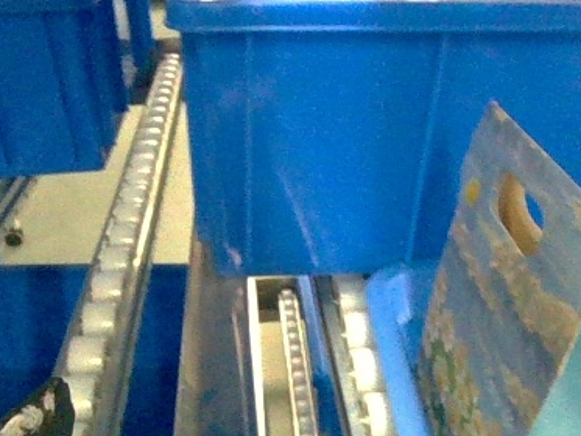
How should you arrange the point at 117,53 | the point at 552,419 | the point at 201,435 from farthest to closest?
the point at 117,53 → the point at 201,435 → the point at 552,419

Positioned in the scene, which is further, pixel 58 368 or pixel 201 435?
pixel 58 368

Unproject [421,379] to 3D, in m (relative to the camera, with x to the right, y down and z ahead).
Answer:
(0.072, 0.089, 0.341)

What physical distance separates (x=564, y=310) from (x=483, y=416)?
7.4cm

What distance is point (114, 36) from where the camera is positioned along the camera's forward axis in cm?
65.8

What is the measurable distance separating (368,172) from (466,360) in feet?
0.434

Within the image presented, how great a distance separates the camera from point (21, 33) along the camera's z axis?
539 millimetres

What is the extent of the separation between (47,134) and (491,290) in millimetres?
469

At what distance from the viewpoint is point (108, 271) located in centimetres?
46.3

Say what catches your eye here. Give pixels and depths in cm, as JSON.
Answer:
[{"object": "bag", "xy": [517, 352], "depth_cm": 22.6}, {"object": "roller tracks", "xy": [130, 259], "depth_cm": 48.4}]

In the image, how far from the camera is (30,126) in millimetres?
584

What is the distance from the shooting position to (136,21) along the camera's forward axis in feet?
2.790

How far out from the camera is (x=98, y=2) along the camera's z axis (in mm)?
592

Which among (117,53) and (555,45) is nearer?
(555,45)

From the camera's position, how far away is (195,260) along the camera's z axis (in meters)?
0.418

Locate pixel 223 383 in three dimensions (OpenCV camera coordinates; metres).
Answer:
(-0.034, 0.086, 0.319)

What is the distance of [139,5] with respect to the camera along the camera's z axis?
86.4 centimetres

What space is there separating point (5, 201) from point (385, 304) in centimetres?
40.9
